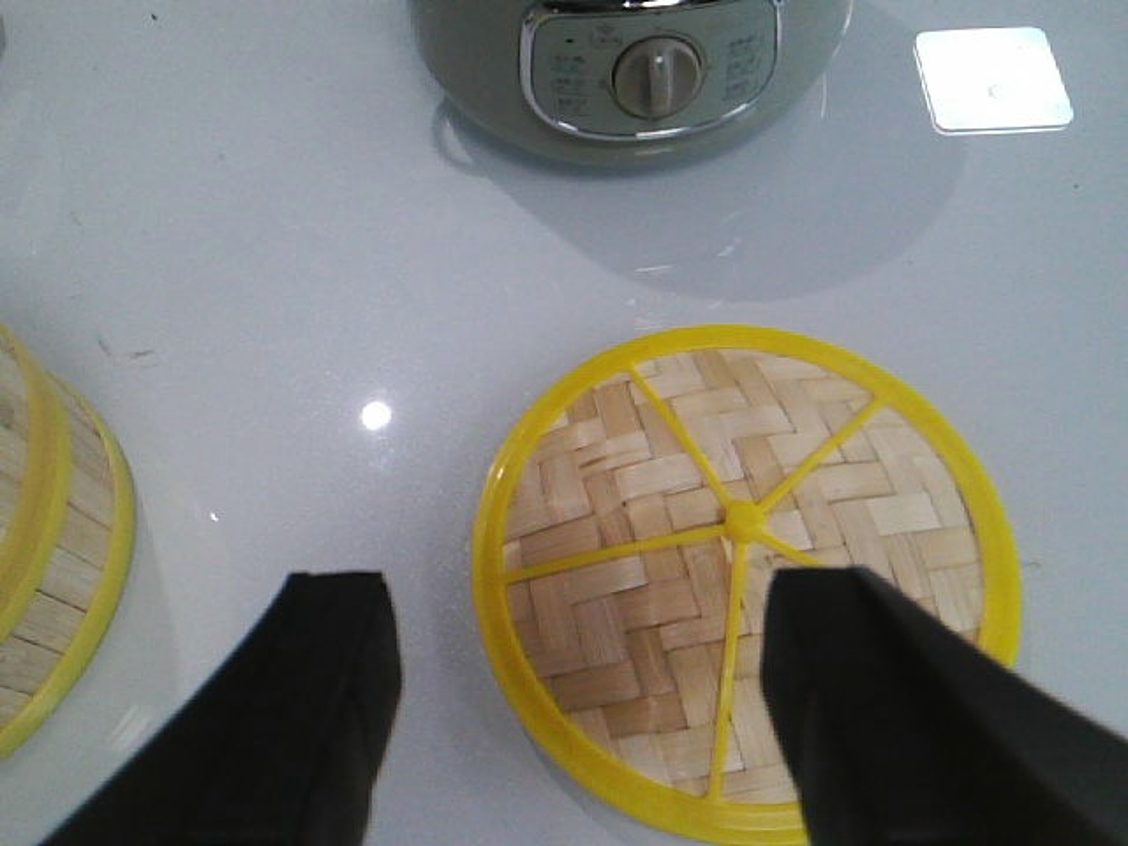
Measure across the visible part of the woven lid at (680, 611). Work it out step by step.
Actual span ~ 21.9 cm
Edge pixels: (536, 738), (922, 401)
Span in the image = sqrt((922 - 536)**2 + (738 - 401)**2) = 512 px
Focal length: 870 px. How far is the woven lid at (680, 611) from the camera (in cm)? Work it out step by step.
Depth = focal length * actual span / span in the image = 870 * 21.9 / 512 = 37.2 cm
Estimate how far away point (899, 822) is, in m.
0.072
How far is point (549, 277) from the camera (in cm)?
45.6
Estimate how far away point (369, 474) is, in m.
0.408
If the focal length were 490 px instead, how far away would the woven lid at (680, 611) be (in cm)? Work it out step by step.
Depth = focal length * actual span / span in the image = 490 * 21.9 / 512 = 21.0 cm
